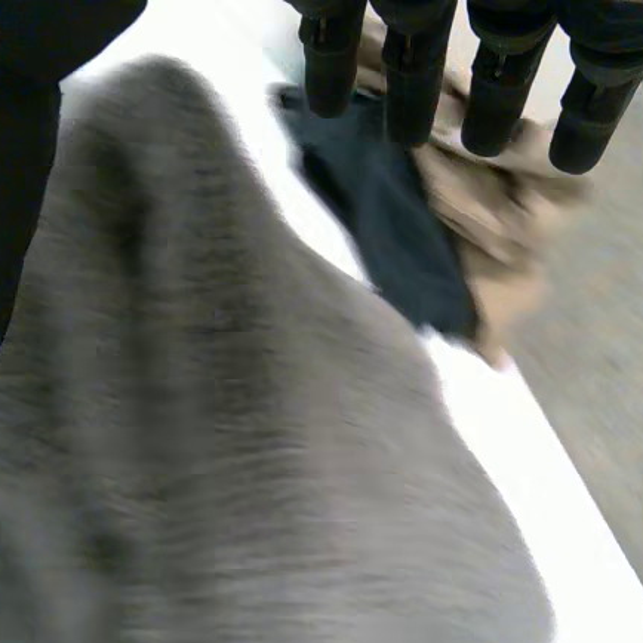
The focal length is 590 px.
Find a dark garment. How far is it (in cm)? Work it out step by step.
Location: (363, 177)
Endpoints: (347, 228), (422, 187)
Size in the image = √((422 - 347)² + (228 - 187)²) = 85 px
True size ≈ 6.9 cm
Distance from the camera = focal length × true size / size in the image = 590 × 6.9 / 85 = 47.9 cm
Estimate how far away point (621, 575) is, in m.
0.551
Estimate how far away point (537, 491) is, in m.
0.489
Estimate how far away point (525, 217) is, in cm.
47.3
